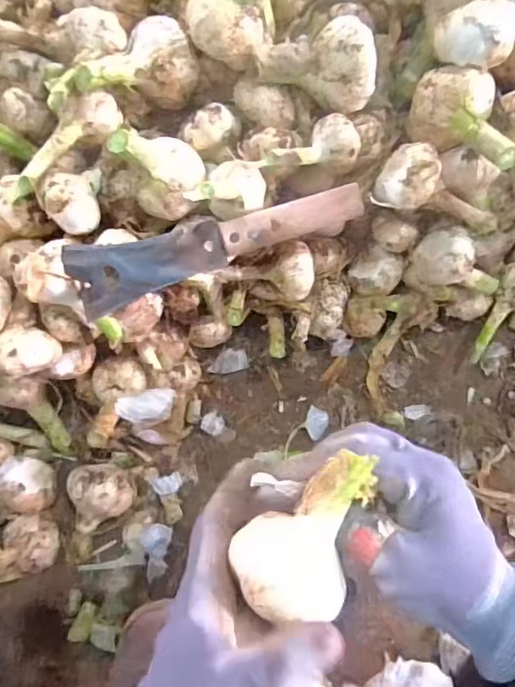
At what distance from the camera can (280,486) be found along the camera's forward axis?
0.268m

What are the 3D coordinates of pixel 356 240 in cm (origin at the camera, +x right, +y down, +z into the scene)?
(9.6, -10.0, 49.5)

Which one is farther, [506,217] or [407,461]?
[506,217]

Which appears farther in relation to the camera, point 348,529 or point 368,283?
point 368,283

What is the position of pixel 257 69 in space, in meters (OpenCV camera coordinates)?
(0.000, -0.215, 0.402)

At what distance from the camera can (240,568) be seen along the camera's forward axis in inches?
9.65

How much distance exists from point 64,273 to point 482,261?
37.9 centimetres

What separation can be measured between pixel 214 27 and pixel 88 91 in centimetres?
10.8

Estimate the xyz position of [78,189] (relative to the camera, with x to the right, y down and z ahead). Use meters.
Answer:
(-0.140, -0.120, 0.396)

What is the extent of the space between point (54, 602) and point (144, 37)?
52.1 centimetres

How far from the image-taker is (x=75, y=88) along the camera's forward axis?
39.5 cm

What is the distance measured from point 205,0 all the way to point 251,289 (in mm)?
230

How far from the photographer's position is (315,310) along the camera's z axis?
481 millimetres

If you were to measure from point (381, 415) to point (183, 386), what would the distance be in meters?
0.198

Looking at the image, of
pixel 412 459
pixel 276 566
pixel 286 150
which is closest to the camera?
pixel 276 566

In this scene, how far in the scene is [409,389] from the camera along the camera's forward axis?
52.4 centimetres

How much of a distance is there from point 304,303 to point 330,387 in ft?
0.340

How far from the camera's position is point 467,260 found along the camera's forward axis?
434 mm

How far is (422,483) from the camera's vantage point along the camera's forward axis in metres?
0.253

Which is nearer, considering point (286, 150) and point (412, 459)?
point (412, 459)

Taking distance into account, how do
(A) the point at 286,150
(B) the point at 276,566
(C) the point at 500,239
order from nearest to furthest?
(B) the point at 276,566 → (A) the point at 286,150 → (C) the point at 500,239

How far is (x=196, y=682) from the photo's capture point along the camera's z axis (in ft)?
0.717

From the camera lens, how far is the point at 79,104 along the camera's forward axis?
1.333 ft
